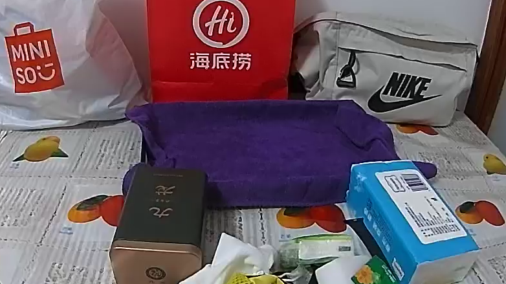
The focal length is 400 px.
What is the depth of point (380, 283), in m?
0.313
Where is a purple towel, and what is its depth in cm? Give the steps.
Pixel: (260, 151)
Opposite edges: (145, 153), (395, 153)
Span in the image = 395 - 145 = 250 px
True span ~ 34.4 cm
Depth = focal length * true span / span in the image = 400 * 34.4 / 250 = 55.0 cm
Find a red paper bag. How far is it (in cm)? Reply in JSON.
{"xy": [220, 2], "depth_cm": 55.1}
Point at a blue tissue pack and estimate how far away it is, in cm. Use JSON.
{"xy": [426, 245], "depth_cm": 34.9}
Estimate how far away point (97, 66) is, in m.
0.526
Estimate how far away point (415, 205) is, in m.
0.395
